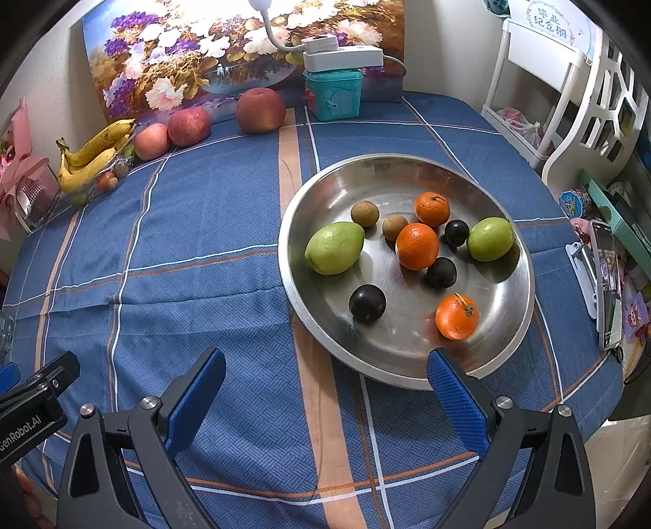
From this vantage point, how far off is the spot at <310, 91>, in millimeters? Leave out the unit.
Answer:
306
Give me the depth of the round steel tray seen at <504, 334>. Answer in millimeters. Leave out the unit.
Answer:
160
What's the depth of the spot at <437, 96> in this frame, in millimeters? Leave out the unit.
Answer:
412
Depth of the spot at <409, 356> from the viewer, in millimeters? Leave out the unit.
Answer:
177
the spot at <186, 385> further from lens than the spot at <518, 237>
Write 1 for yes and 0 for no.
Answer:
0
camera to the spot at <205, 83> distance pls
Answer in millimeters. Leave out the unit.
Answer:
297
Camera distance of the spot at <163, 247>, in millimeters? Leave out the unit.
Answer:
235
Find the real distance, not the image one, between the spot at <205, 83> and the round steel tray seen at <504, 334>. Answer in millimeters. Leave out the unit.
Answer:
542
